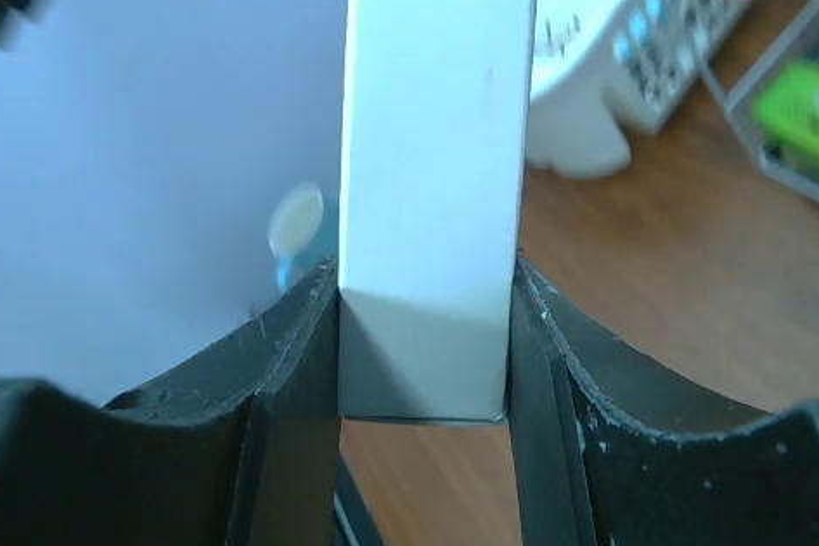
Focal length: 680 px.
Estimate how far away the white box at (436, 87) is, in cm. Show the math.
Actual size ≈ 3.2 cm
Endpoints: (346, 83), (527, 93)
Size in the image = √((527 − 346)² + (93 − 83)²) = 181 px
Depth = focal length × actual size ÷ size in the image = 680 × 3.2 ÷ 181 = 12.0 cm
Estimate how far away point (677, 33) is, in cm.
57.2
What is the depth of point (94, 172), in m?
0.730
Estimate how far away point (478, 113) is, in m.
0.120
